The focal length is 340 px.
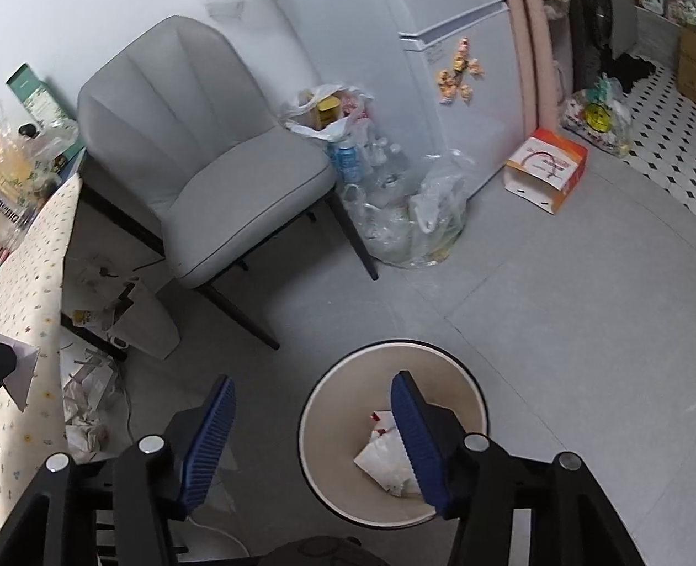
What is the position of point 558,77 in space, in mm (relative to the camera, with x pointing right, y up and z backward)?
(750, 704, -844)

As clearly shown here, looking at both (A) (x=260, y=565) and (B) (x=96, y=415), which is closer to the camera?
(A) (x=260, y=565)

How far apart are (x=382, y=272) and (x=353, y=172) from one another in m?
0.315

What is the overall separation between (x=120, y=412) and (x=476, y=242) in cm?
148.1

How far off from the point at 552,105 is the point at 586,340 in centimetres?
77.1

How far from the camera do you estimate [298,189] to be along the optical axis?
2.204ft

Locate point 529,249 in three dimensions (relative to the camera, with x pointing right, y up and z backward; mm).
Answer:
(536, 100, -896)

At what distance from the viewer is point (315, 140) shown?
0.841 m

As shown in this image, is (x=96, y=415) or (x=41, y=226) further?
(x=96, y=415)

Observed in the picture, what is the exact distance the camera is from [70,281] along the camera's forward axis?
95.6 centimetres

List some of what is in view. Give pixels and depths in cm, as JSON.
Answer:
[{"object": "orange box", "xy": [547, 169], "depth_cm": 88.0}, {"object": "bin", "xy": [423, 346], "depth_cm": 42.3}]

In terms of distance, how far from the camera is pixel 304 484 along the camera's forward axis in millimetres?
761

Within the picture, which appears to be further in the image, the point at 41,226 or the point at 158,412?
the point at 158,412

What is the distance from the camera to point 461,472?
68mm

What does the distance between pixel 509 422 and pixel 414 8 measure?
94.6 centimetres

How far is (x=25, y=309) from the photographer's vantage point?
0.768ft

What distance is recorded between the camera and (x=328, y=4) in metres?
0.672

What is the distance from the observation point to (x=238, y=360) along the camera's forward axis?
1.036m
